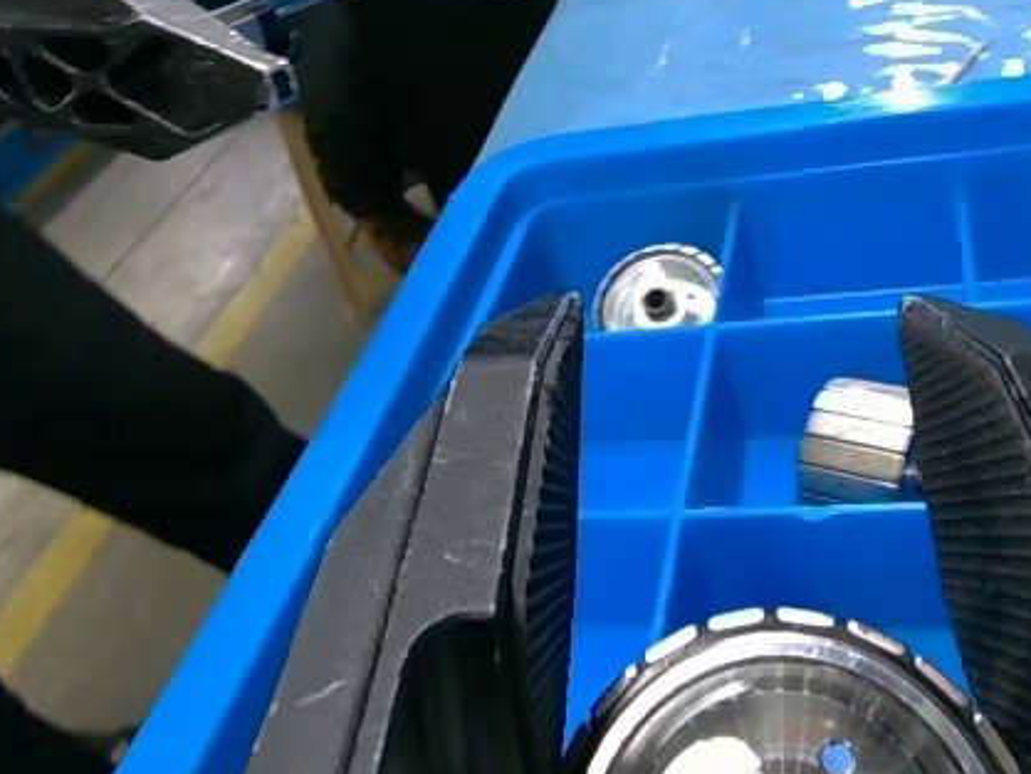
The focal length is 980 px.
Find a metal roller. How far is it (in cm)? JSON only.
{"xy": [797, 767], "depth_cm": 6.8}
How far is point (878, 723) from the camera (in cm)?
6.8
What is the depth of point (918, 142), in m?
0.216
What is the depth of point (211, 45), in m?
0.121
